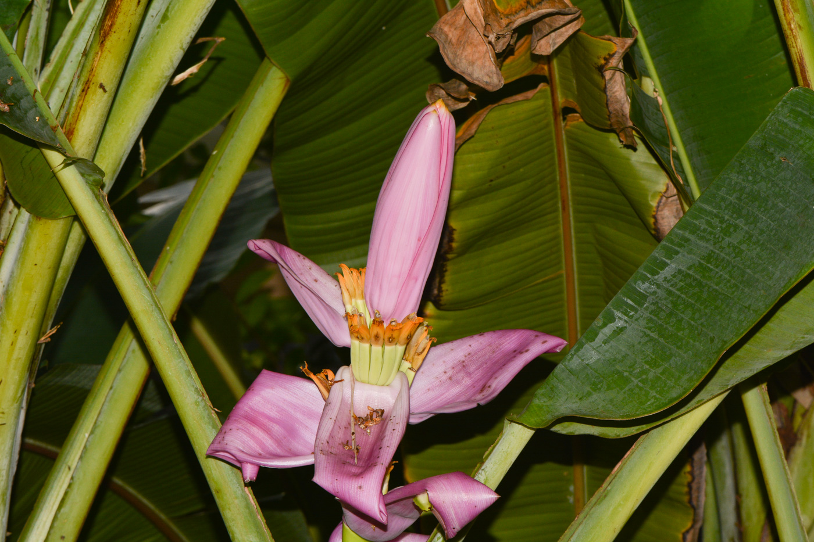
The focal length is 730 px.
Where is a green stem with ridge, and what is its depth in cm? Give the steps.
Pixel: (773, 463)
Endpoints: (750, 385), (795, 541)
Span in pixels = sqrt((795 - 750)^2 + (541 - 385)^2) = 162 px
Real span: about 10.7 cm
Depth = focal length * real span / span in pixels = 730 * 10.7 / 162 = 48.2 cm
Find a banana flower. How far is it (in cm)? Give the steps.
Pixel: (376, 344)
Endpoints: (314, 481), (454, 123)
Span in pixels = sqrt((454 - 314)^2 + (481 - 123)^2) = 384 px
Real span: about 21.6 cm
Depth = focal length * real span / span in pixels = 730 * 21.6 / 384 = 41.1 cm
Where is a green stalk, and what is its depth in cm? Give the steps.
Pixel: (163, 349)
Endpoints: (55, 150), (257, 538)
Span in pixels = sqrt((257 - 55)^2 + (538 - 150)^2) = 437 px
Real span: about 25.3 cm
Depth = focal length * real span / span in pixels = 730 * 25.3 / 437 = 42.3 cm
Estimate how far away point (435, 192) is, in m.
0.396
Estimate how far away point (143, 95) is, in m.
0.511
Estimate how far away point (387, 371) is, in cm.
41.6
